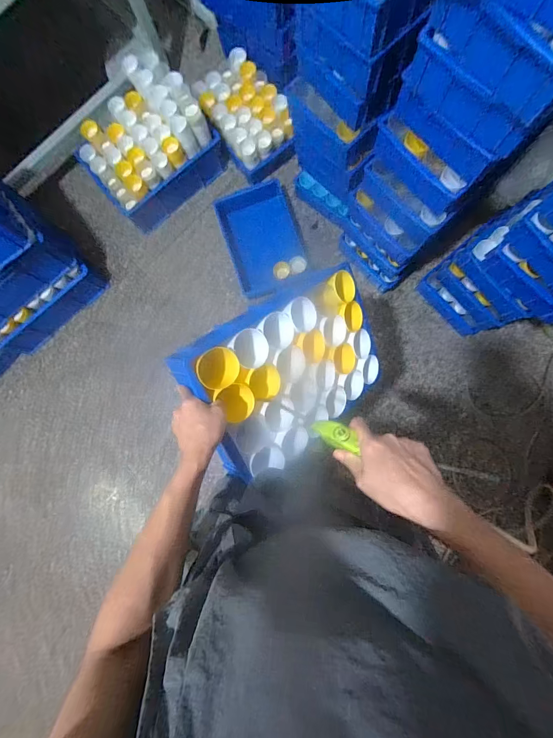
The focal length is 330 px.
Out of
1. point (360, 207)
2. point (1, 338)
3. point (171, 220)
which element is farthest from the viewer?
point (171, 220)

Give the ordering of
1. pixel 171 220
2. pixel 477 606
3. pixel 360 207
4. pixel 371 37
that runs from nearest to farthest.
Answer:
pixel 477 606, pixel 371 37, pixel 360 207, pixel 171 220

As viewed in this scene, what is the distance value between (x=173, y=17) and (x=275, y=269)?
1438 mm

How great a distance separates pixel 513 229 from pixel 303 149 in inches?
29.74

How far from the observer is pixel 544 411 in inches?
46.73

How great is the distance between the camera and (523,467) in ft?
3.886

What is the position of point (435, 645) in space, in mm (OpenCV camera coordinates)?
(95, 165, 199)

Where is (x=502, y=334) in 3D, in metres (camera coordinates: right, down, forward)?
(0.842, -0.129, 1.240)

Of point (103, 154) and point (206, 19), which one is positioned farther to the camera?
point (206, 19)

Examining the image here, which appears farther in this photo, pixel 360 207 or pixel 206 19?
pixel 206 19

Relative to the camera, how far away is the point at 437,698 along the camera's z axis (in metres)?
0.173

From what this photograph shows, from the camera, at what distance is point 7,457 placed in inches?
52.49

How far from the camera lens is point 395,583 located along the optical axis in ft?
0.800

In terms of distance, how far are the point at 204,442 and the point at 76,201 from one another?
1556 mm

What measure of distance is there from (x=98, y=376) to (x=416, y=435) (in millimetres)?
1263

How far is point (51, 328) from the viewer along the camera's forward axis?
1342 millimetres

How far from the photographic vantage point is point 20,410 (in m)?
1.338

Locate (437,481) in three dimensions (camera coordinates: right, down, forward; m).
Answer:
(0.167, 0.117, 0.345)

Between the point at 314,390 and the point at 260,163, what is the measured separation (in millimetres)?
1128

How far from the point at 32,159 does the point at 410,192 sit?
62.63 inches

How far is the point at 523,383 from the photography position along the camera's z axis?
1.207m

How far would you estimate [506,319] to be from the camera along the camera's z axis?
1.045 m

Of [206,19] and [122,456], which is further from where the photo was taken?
[206,19]
